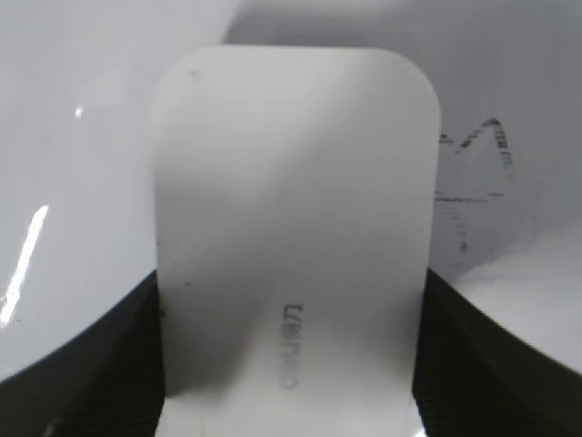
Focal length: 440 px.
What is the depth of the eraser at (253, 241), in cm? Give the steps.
Real size ≈ 5.9 cm
Opposite edges: (156, 241), (429, 241)
Size in pixels = 429 - 156 = 273 px
Depth = focal length × real size / size in pixels = 440 × 5.9 / 273 = 9.5 cm
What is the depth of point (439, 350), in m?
0.092
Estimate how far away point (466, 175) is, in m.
0.125
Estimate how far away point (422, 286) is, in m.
0.101
